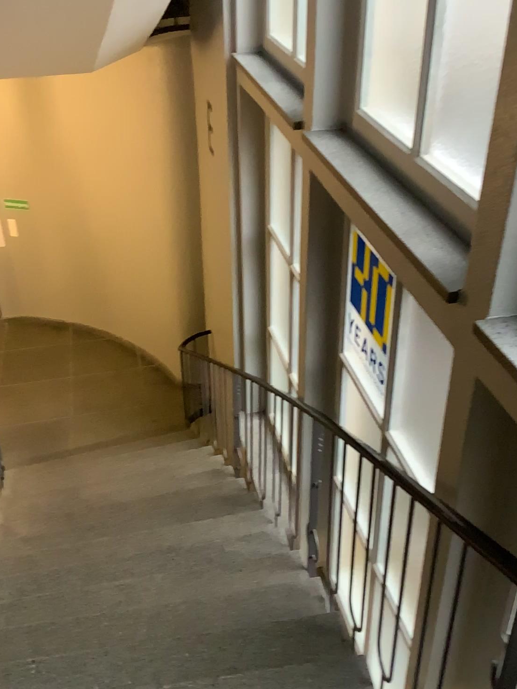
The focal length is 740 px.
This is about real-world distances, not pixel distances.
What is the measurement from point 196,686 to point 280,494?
1864 millimetres

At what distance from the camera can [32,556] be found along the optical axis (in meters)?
4.02

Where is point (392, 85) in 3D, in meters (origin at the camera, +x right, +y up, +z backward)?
(0.51, 0.99, -2.78)

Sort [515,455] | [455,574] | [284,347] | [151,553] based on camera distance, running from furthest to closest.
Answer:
1. [284,347]
2. [151,553]
3. [455,574]
4. [515,455]

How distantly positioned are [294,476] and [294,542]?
42 centimetres

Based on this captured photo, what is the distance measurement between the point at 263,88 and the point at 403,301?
1.83m

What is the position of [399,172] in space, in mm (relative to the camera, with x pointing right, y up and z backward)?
(520, 633, -2691)

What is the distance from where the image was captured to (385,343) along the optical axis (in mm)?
3200

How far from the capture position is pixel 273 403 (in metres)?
4.31

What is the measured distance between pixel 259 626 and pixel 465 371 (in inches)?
58.8

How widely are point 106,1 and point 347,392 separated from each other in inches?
93.1

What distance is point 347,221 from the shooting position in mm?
3380

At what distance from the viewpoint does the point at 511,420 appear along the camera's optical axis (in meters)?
2.02

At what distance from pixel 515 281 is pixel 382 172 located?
107 centimetres

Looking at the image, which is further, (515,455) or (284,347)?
(284,347)

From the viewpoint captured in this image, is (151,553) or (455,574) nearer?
(455,574)

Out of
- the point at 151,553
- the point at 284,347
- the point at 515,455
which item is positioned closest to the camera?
the point at 515,455

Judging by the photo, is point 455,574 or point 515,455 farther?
point 455,574

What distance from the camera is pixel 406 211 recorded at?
244 centimetres

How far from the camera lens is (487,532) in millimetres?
2243

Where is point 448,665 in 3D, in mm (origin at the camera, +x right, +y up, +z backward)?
(636, -1071, -2510)

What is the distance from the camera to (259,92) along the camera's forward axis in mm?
4151

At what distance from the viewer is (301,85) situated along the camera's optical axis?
3.71 meters
